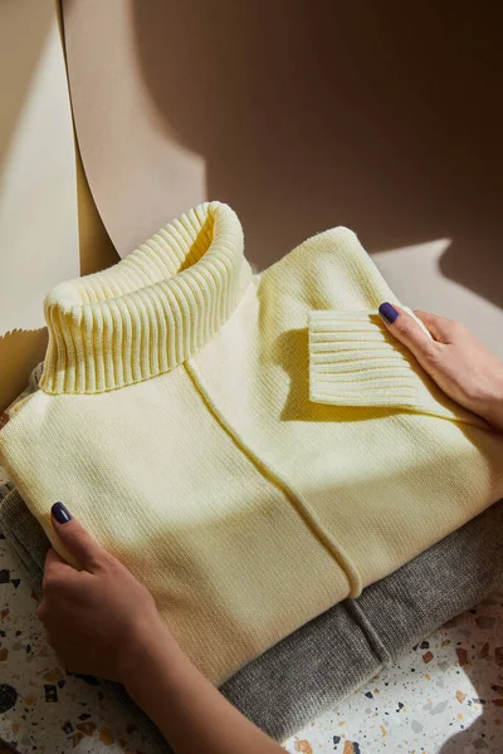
Input: Need to know how long the ribbed turtleneck collar at column 146, row 305 is before moving on.
Output: ~19.5cm.
Input: Tell me the distance from the camera to the ribbed turtleneck collar at column 146, row 305.
Output: ~94.3cm.
